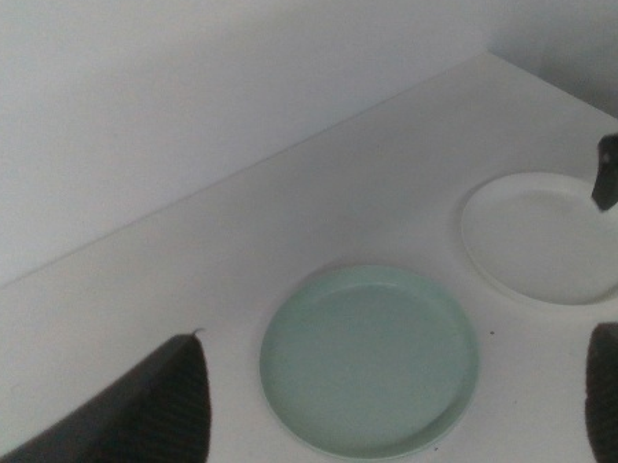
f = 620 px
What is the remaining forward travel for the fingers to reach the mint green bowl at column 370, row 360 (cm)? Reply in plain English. Estimated 35.8 cm.
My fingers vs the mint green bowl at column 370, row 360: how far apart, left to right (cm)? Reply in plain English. Roughly 0.9 cm left for the mint green bowl at column 370, row 360.
